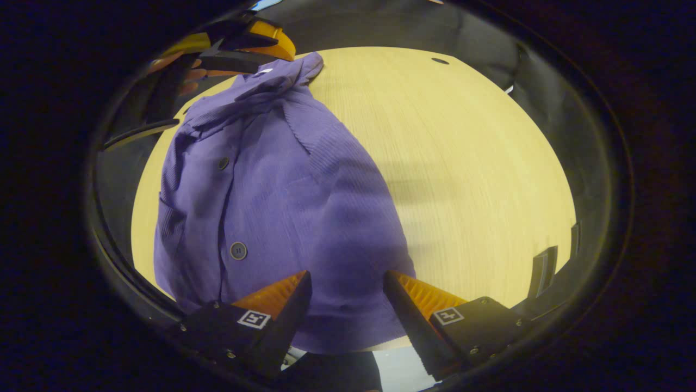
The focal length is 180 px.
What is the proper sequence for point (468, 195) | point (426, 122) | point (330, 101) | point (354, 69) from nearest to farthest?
1. point (468, 195)
2. point (426, 122)
3. point (330, 101)
4. point (354, 69)

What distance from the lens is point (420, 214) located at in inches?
5.78

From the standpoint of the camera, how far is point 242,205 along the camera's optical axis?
0.168 m

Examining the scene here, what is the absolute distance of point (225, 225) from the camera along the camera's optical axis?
0.162 meters

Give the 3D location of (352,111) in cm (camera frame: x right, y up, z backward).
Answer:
(0.4, 13.9, -21.1)

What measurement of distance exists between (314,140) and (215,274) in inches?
7.99

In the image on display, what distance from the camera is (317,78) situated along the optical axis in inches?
10.48

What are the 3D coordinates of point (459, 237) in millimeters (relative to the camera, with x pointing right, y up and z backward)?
(101, -39, -133)

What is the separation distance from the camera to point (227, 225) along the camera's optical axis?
0.161 m

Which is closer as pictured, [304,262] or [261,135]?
[304,262]

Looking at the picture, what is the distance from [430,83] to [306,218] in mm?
348

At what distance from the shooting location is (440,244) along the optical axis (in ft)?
0.440

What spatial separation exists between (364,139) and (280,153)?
0.325 ft

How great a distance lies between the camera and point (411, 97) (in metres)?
0.215

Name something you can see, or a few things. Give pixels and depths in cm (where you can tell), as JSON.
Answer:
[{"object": "purple garment", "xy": [282, 207], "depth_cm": 16.0}, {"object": "hem", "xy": [348, 326]}, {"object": "pale wooden bench", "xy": [478, 163]}]

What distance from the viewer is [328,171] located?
0.151 m

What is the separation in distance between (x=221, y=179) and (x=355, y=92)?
24.7 cm

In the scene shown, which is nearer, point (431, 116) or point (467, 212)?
point (467, 212)
